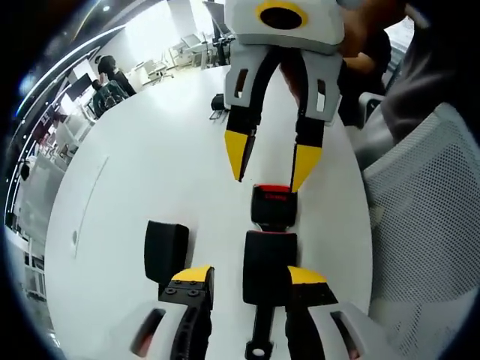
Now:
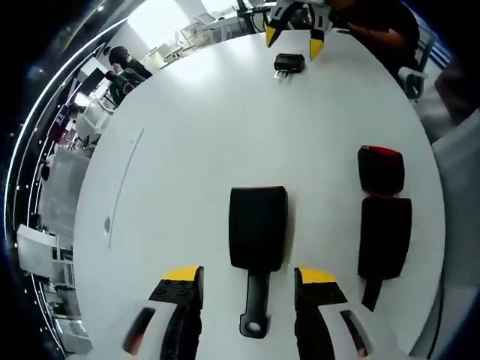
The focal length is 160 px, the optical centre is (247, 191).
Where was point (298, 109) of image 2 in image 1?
[217, 150]
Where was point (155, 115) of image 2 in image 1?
[118, 144]
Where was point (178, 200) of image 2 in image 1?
[124, 222]
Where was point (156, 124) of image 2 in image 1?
[117, 153]
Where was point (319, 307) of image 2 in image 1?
on the gripper
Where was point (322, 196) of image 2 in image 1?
[218, 227]
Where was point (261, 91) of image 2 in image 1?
[194, 132]
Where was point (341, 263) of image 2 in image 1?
[232, 284]
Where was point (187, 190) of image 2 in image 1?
[130, 215]
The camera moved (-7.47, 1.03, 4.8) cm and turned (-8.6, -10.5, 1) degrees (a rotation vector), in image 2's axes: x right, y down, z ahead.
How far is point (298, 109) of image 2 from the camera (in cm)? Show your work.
In image 1: (217, 150)
Lens distortion: too large to triangulate
Estimated depth ≈ 18.8 cm
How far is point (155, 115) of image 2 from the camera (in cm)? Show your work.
In image 1: (118, 144)
Lens distortion: too large to triangulate
Estimated depth ≈ 31.6 cm
